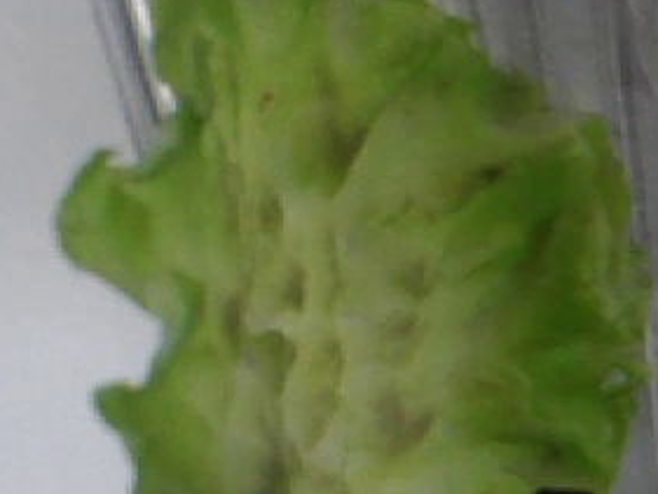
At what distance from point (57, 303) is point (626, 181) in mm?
82

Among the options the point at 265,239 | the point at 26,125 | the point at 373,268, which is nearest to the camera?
the point at 265,239

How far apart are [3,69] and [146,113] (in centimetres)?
1.9

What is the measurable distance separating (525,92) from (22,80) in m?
0.066

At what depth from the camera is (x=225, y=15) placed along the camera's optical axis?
0.110m

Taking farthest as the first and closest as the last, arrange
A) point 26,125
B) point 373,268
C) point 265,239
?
point 26,125 > point 373,268 > point 265,239

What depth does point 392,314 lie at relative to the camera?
13.9 centimetres

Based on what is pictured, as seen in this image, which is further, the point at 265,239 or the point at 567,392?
the point at 567,392

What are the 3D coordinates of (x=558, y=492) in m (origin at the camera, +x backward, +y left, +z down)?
(-0.116, -0.023, 0.025)

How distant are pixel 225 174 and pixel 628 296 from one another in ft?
0.241

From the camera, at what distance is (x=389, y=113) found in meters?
0.132

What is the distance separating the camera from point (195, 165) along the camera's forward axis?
0.093 m

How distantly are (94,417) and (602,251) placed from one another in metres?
0.080

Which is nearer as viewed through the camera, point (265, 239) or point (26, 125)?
point (265, 239)

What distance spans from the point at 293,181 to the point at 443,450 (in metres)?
0.046

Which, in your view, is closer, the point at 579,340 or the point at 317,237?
the point at 317,237

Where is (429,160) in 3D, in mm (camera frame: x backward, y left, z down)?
(-136, -12, -10)

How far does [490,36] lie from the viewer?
14.7cm

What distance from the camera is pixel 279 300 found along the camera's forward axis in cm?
11.7

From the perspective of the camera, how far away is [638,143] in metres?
0.150

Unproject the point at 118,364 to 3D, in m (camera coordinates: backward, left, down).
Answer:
(-0.171, 0.031, 0.017)

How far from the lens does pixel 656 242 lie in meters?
0.155

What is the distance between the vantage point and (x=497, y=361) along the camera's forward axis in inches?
5.91
